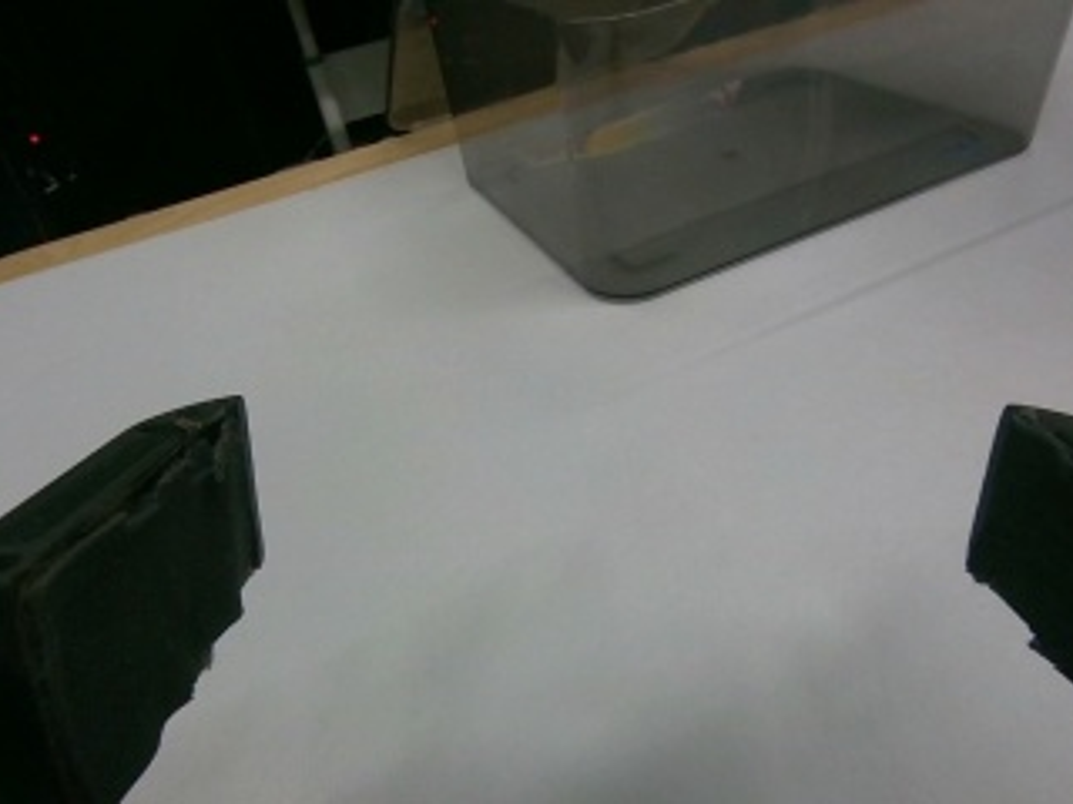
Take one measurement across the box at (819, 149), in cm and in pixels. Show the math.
Real span ≈ 24.6 cm
Endpoints: (464, 149), (1021, 149)
Span in pixels = 1021 - 464 = 557 px
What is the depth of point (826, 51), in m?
0.24
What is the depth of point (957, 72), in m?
0.28
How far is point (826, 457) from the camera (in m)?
0.20
